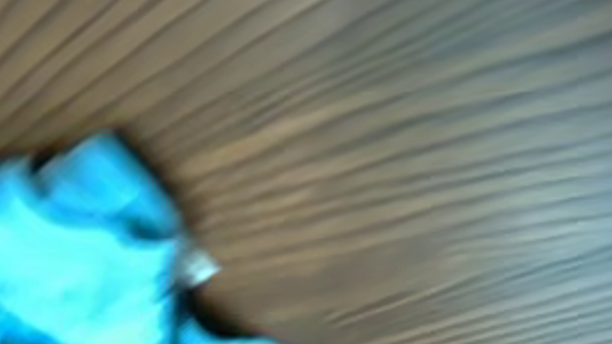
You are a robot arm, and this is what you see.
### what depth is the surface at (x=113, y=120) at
10.0 in.

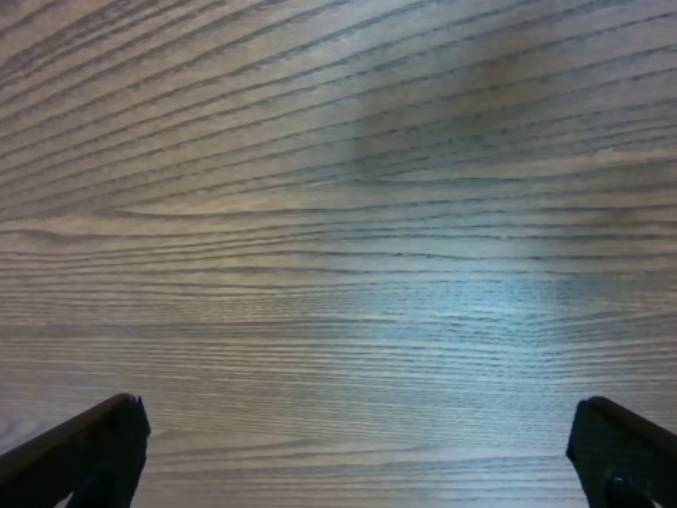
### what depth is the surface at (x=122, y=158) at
8.9 in.

